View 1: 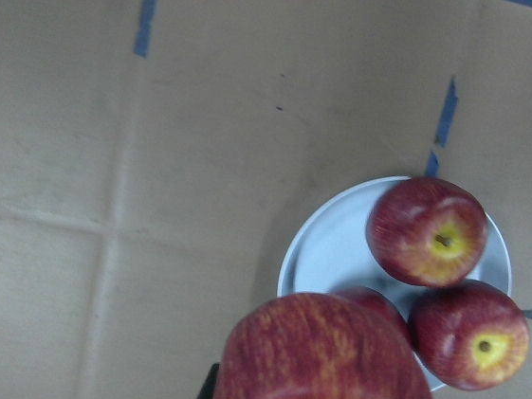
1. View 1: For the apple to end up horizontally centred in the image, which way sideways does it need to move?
left
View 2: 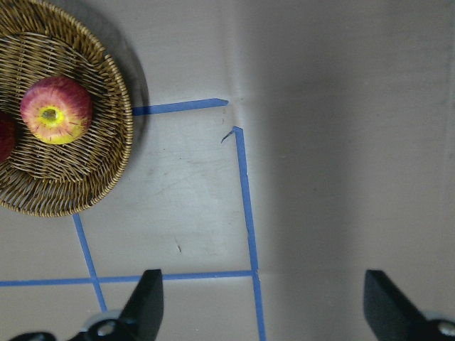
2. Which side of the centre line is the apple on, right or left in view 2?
left
